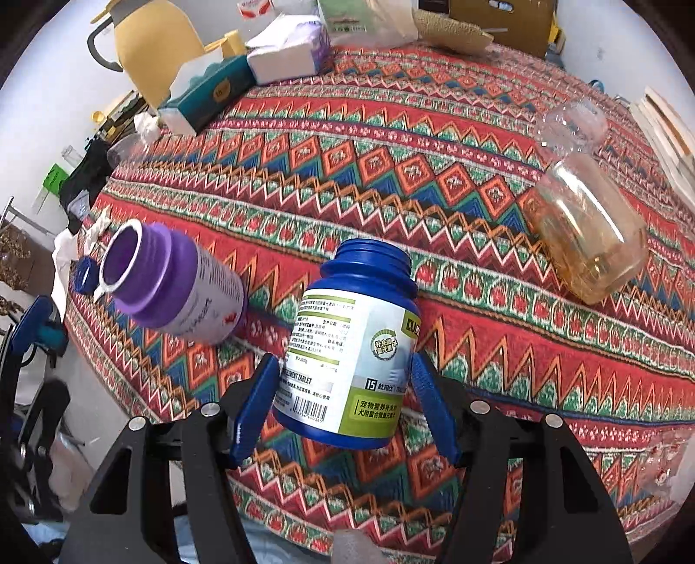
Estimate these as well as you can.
quick one: x, y, z of the blue jar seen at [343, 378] from the camera in cm? axes x right, y forward, z up. -> (-0.1, 10.1, -3.6)
How many cm is the purple bottle from the camera along each axis? The axes are x right, y forward, z up; give signed x, y, z. -> (-9.0, 11.0, 0.3)
